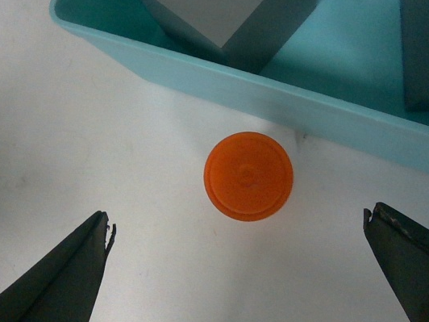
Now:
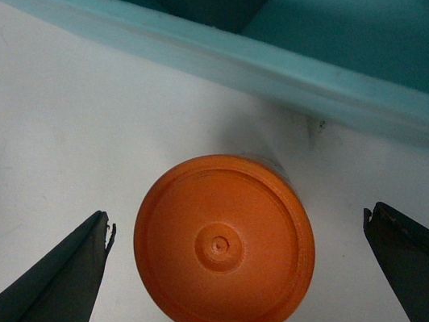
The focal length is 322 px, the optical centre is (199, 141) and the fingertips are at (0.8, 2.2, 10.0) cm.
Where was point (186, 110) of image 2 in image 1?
[216, 128]
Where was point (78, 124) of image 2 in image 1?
[143, 138]
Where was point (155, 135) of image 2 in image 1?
[195, 144]
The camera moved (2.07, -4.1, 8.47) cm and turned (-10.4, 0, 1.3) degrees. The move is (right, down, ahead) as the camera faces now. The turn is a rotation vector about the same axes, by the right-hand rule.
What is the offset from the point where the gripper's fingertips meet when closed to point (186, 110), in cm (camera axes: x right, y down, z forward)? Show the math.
Same point in image 1: (216, 128)
Lens distortion: small
Corrected for the turn = (216, 128) rotated by (10.4, 0, -1.3) degrees = (215, 68)
Shift in y = 68 - 110 = -42 px
Pixels from centre = 68 - 141 = -73 px
Depth = (focal length * move down - pixels from centre * move ahead) / shift = (322 * (-4.1) - (-73) * 8.47) / (-42) = (-1320.2 - (-618.31)) / (-42) = -701.89 / (-42) = 16.7 cm
Right of the camera = (x - centre x) * depth / focal length = (186 - 199) * 16.7 / 322 = -0.7 cm
Down from the camera = (y - centre y) * depth / focal length = (110 - 141) * 16.7 / 322 = -1.6 cm
From the fingertips = (right, down, depth) - fingertips = (-0.7, -1.6, 16.7) - (0.8, 2.2, 10.0) = (-1.5, -3.8, 6.7) cm
Between the fingers? no
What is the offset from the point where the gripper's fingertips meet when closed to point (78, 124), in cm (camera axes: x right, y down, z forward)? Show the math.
Same point in image 1: (143, 138)
Lens distortion: small
Corrected for the turn = (143, 138) rotated by (10.4, 0, -1.3) degrees = (141, 80)
Shift in x = 141 - 78 = 63 px
Pixels from centre = 141 - 199 = -58 px
Depth = (focal length * move right - pixels from centre * move ahead) / shift = (322 * 2.07 - (-58) * 8.47) / 63 = (666.54 - (-491.26)) / 63 = 1157.8 / 63 = 18.4 cm
Right of the camera = (x - centre x) * depth / focal length = (78 - 199) * 18.4 / 322 = -6.9 cm
Down from the camera = (y - centre y) * depth / focal length = (124 - 141) * 18.4 / 322 = -1.0 cm
From the fingertips = (right, down, depth) - fingertips = (-6.9, -1.0, 18.4) - (0.8, 2.2, 10.0) = (-7.7, -3.2, 8.4) cm
Between the fingers? no
